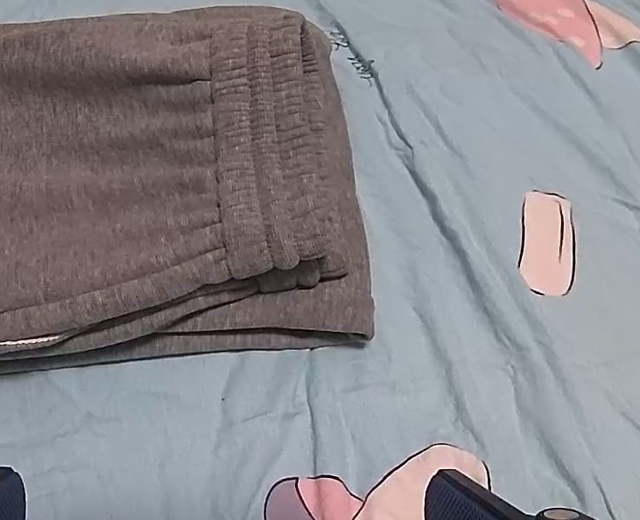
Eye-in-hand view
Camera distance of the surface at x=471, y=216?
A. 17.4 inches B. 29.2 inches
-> A
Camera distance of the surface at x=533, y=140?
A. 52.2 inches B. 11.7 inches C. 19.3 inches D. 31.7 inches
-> C
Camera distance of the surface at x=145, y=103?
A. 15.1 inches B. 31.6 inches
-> A
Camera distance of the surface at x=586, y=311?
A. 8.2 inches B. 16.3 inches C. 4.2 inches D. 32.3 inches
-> B
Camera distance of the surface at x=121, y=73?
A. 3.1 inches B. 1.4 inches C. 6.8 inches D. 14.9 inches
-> D
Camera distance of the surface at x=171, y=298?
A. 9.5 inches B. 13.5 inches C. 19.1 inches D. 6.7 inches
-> B
